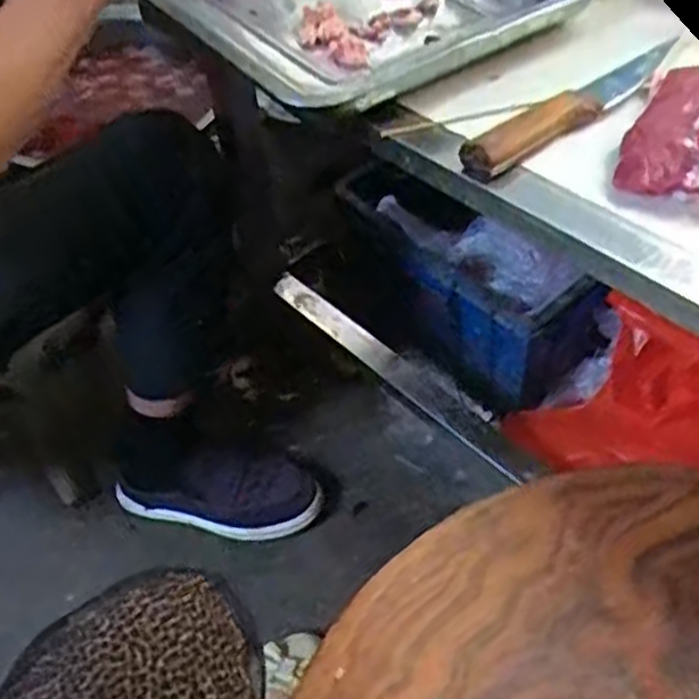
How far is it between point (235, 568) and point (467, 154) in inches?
23.22

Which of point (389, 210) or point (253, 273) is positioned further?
point (253, 273)

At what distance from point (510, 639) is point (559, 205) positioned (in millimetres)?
283

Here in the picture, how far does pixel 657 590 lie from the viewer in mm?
490

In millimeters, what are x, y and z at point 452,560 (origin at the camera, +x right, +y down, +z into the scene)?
(67, 137, 511)

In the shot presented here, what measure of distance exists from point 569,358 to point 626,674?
1.926 ft

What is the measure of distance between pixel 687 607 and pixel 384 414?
58.8 centimetres

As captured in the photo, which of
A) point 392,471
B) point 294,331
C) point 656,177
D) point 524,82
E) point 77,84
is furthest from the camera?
point 294,331

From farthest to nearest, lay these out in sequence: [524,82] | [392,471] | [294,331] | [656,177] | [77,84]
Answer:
1. [294,331]
2. [392,471]
3. [77,84]
4. [524,82]
5. [656,177]

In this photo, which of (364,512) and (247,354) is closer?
(364,512)

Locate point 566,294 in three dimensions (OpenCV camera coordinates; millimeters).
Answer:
(242, -62, 883)

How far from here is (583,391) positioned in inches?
39.36

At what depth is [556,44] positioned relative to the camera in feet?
2.186

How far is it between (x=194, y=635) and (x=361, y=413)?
658mm

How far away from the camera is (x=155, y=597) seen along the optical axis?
16.03 inches

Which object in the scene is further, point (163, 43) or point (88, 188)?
point (163, 43)

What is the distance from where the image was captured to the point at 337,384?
1107mm

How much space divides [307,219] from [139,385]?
0.307 meters

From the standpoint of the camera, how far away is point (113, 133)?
68.2cm

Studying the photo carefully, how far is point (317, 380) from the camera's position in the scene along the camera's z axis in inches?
43.52

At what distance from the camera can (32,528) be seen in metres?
0.985

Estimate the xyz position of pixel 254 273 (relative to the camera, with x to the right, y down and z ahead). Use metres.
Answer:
(-0.126, -0.100, 1.036)

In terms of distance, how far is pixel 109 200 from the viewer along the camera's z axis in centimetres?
75.8
